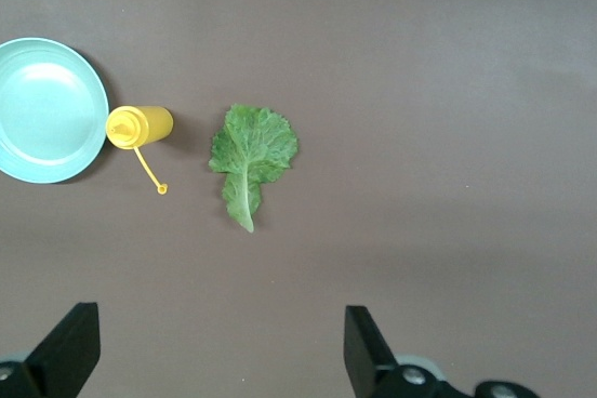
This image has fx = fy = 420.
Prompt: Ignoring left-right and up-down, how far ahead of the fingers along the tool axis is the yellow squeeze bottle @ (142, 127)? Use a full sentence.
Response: Moving straight along its axis, the tool tip reaches the level of the yellow squeeze bottle @ (142, 127) after 29.9 centimeters.

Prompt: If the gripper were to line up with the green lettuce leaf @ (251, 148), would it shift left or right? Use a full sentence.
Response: For alignment with the green lettuce leaf @ (251, 148), the direction of travel is right.

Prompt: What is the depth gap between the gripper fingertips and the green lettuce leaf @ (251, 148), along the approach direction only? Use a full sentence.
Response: In the gripper's forward direction, the gap from the tips to the green lettuce leaf @ (251, 148) measures 42.1 centimeters.

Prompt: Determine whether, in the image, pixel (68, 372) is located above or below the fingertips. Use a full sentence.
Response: Pixel (68, 372) appears below the fingertips in the image.

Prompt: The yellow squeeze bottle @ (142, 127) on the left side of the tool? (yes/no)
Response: Yes.

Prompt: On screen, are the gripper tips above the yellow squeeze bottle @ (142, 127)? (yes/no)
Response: No.

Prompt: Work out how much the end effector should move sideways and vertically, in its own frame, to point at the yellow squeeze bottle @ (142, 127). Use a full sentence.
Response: Aligning the claw with the yellow squeeze bottle @ (142, 127) in the end effector's frame takes 10.7 centimeters left and 6.5 centimeters up.

